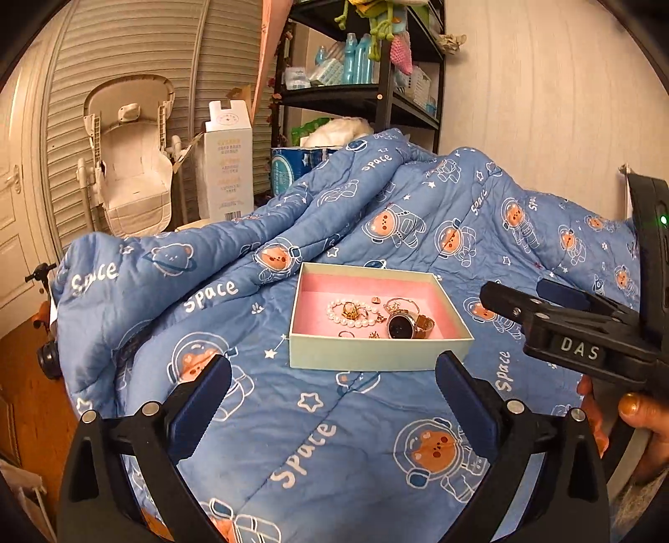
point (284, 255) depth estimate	38.8 centimeters
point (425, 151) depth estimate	82.3 centimeters
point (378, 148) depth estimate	52.3 centimeters
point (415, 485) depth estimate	15.0 centimeters
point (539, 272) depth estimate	47.6 centimeters
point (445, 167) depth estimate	44.8 centimeters
